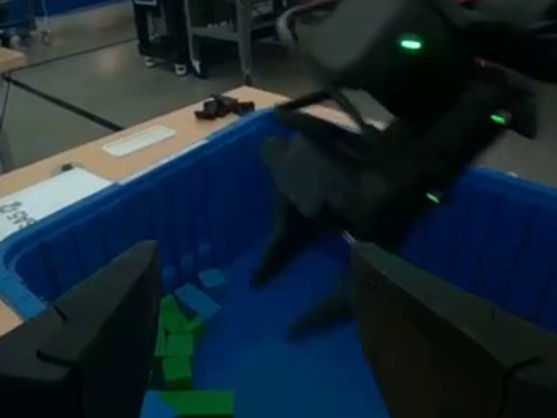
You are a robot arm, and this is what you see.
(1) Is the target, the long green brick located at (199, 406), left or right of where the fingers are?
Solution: left
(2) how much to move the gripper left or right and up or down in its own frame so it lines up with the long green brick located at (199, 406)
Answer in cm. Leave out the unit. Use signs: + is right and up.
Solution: (-2.6, -31.8)
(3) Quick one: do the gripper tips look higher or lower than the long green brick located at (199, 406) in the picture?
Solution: higher
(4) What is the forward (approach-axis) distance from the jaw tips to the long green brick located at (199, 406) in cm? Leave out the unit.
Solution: 28.7
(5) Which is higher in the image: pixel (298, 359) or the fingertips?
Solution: the fingertips
